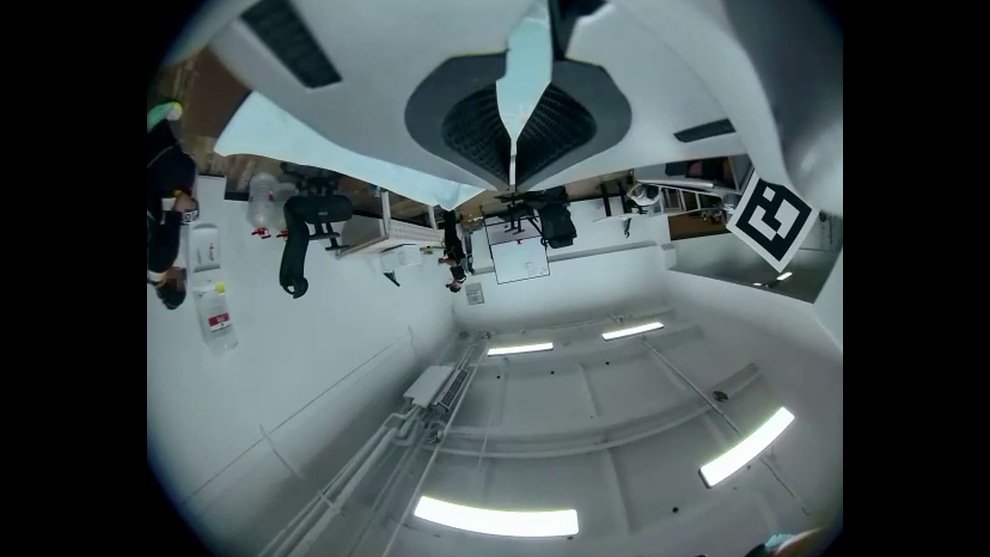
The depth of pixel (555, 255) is 14 feet.
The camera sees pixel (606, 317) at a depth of 14 feet.
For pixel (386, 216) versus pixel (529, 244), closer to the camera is pixel (386, 216).
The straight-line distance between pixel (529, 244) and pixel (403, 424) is 13 feet.
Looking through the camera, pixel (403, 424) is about 6 feet away.
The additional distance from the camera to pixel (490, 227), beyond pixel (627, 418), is 9 feet.
